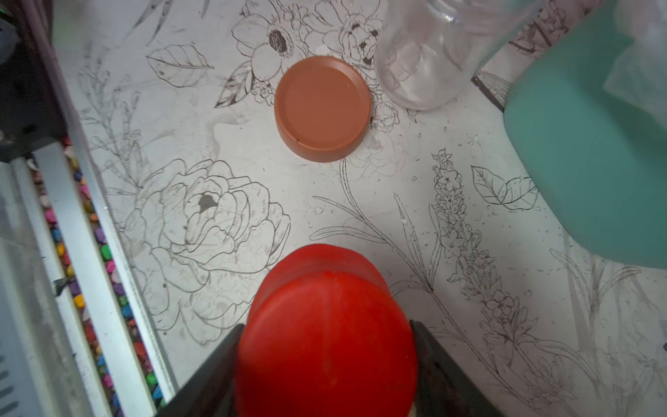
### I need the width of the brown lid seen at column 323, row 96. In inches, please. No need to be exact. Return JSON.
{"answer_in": 3}

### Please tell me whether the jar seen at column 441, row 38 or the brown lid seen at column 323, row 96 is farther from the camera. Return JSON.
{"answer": "brown lid"}

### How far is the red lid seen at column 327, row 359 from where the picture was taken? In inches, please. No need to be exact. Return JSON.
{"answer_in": 3}

